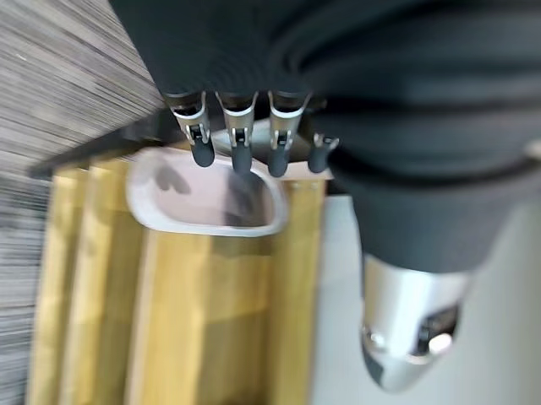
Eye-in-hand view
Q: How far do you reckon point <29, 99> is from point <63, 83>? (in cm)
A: 7.1 cm.
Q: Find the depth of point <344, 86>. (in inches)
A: 2.1 in.
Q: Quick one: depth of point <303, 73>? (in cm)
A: 6.1 cm.
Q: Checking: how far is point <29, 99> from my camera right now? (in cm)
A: 47.1 cm.
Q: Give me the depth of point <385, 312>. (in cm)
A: 6.5 cm.
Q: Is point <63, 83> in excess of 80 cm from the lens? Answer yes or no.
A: No.
